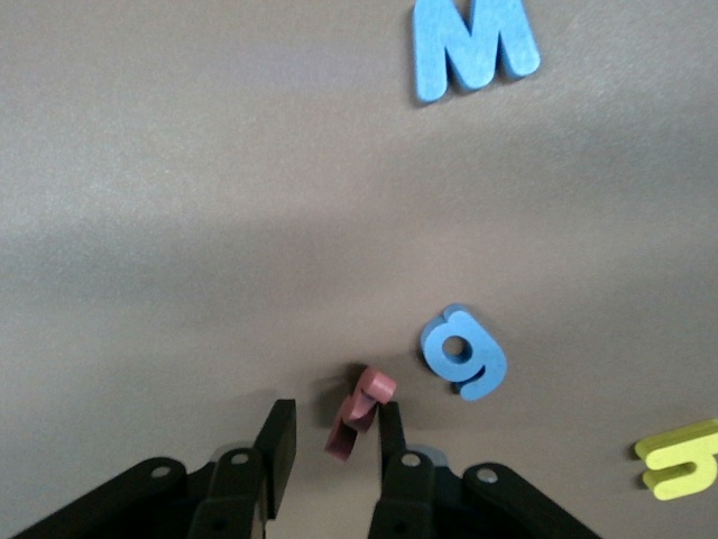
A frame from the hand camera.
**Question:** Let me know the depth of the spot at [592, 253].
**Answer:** 15.3 cm or so.

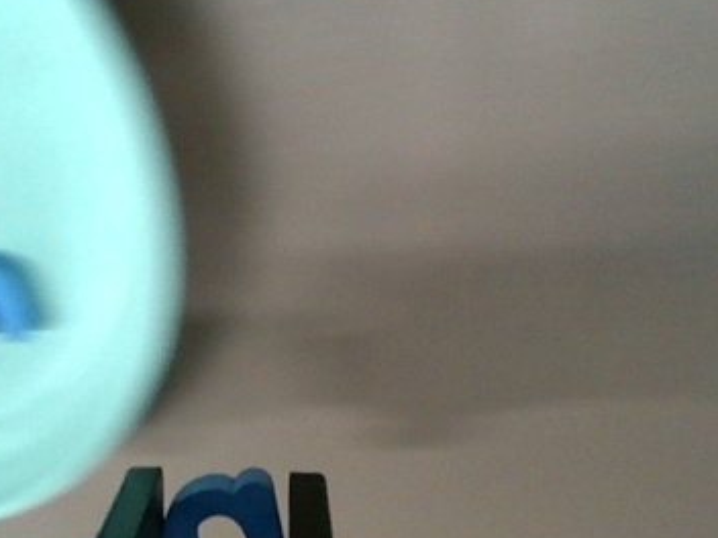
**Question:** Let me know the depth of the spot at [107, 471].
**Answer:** 23.1 cm or so.

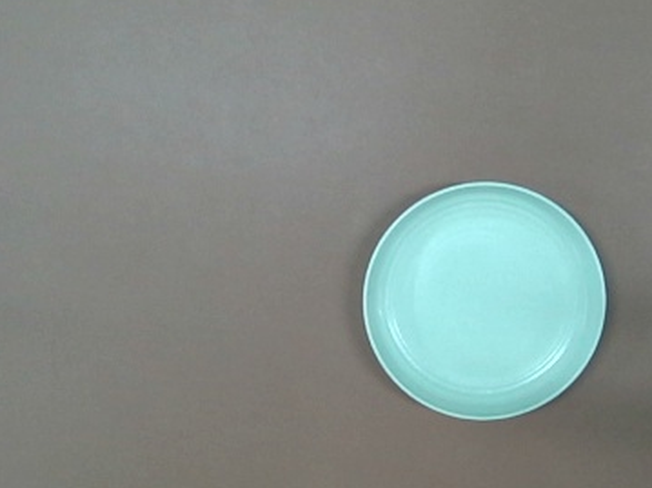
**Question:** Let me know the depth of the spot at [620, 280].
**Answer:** 57.3 cm or so.

